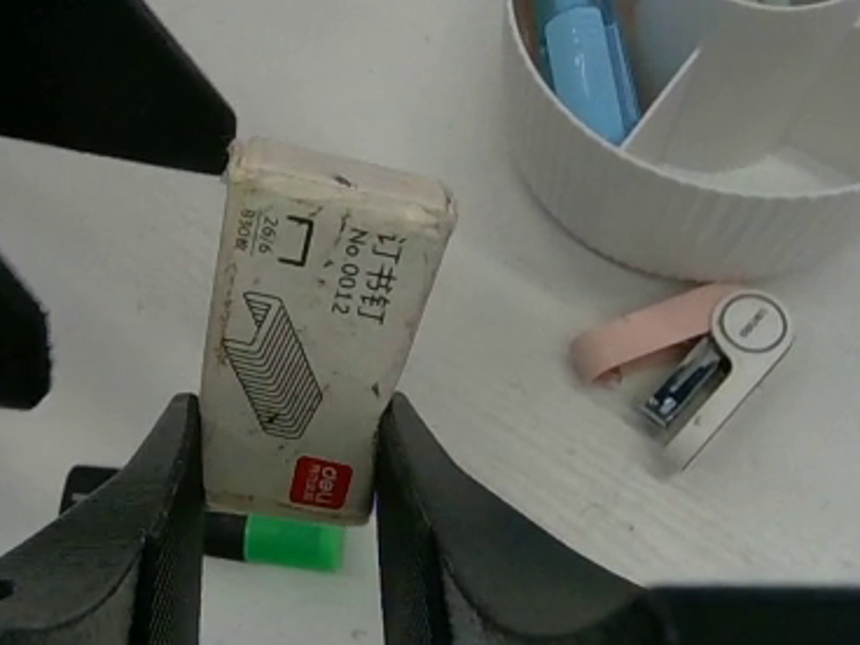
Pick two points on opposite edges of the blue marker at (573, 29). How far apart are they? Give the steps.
Real size ≈ 2.5 cm
Opposite edges: (539, 38), (618, 18)
Size in pixels = sqrt((618 - 539)^2 + (38 - 18)^2) = 81 px
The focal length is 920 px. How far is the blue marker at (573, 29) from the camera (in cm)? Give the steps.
Distance = focal length * real size / size in pixels = 920 * 2.5 / 81 = 28.4 cm
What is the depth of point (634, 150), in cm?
27.8
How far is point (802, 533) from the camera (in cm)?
30.4
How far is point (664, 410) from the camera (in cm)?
30.6
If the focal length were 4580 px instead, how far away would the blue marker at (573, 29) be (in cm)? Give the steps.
Distance = focal length * real size / size in pixels = 4580 * 2.5 / 81 = 141.4 cm
